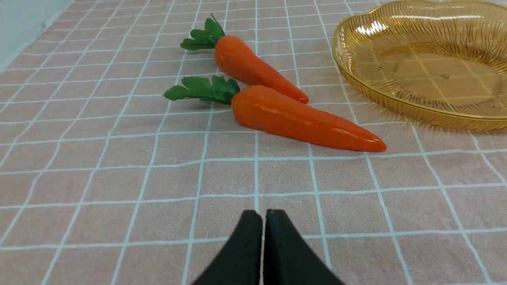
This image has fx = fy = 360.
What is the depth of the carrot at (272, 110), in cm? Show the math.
Physical size ≈ 20.4 cm
Edges: (182, 84), (386, 145)
Size in pixels = sqrt((386 - 182)^2 + (145 - 84)^2) = 213 px
Depth = focal length * physical size / size in pixels = 360 * 20.4 / 213 = 34.5 cm
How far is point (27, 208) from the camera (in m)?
0.294
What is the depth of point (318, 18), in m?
0.547
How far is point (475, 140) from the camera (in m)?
0.320
